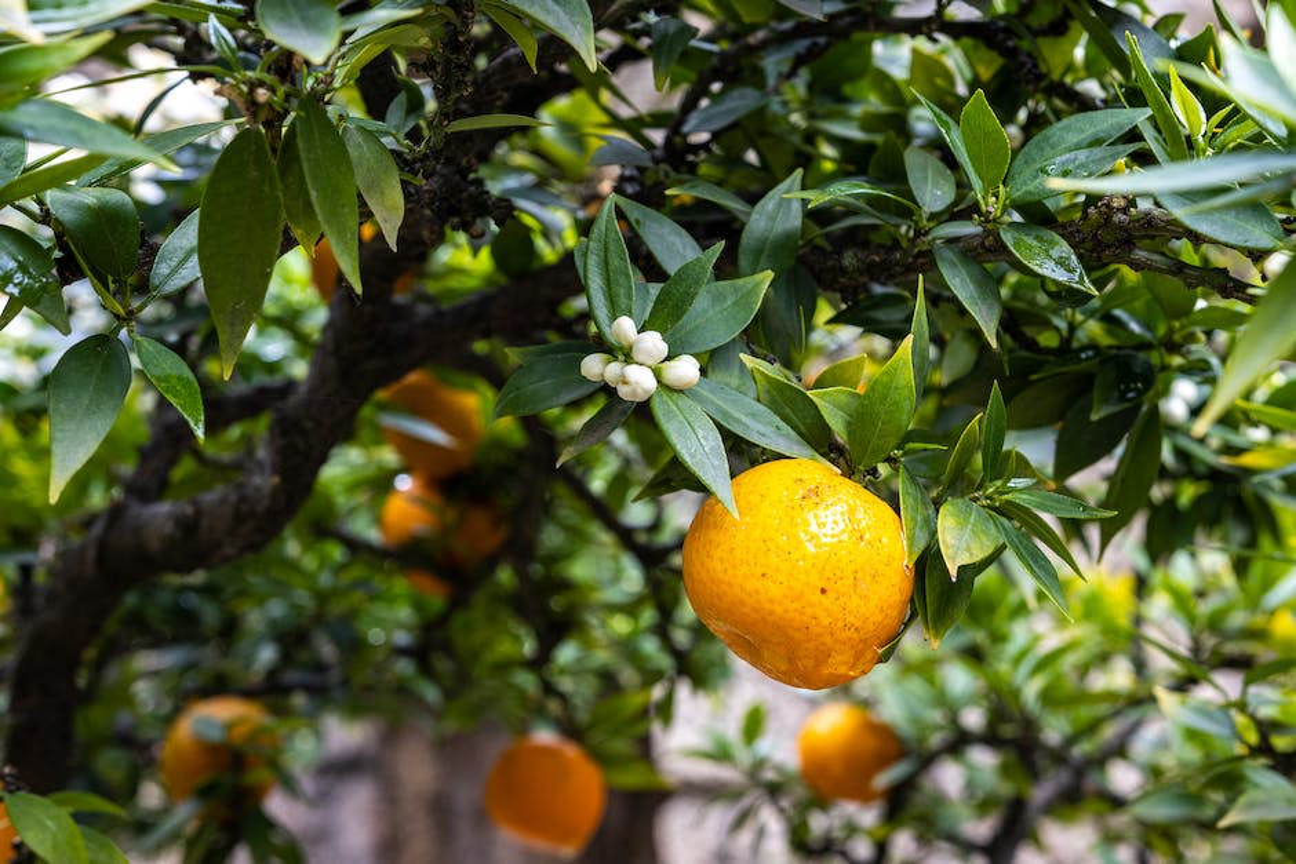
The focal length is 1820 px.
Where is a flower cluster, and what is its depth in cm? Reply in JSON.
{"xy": [640, 364], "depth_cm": 52.6}
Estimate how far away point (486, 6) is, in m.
0.511
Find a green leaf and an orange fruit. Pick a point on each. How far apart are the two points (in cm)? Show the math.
Green leaf: at (240, 237), depth ≈ 48.6 cm
Orange fruit: at (800, 572), depth ≈ 51.0 cm
Gap across the image ≈ 17.7 cm
Depth gap = 51.0 - 48.6 = 2.4 cm
Distance = sqrt(gap across the image^2 + depth gap^2) = sqrt(17.7^2 + 2.4^2) = 17.9 cm
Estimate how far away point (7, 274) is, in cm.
51.0
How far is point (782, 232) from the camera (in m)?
0.582
